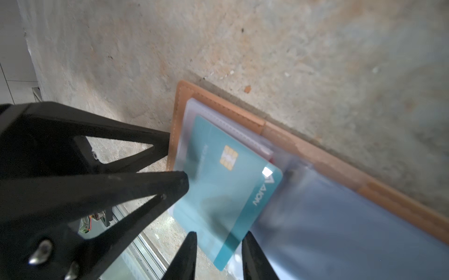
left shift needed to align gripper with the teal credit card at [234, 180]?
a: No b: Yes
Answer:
a
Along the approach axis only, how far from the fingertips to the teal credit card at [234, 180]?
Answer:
10 mm.
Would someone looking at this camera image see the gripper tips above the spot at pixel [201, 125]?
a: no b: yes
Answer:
a
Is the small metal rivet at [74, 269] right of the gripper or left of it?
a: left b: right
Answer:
a
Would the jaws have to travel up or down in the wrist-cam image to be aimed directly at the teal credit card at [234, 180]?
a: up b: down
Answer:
a
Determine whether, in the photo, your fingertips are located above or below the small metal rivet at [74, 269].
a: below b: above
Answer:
b
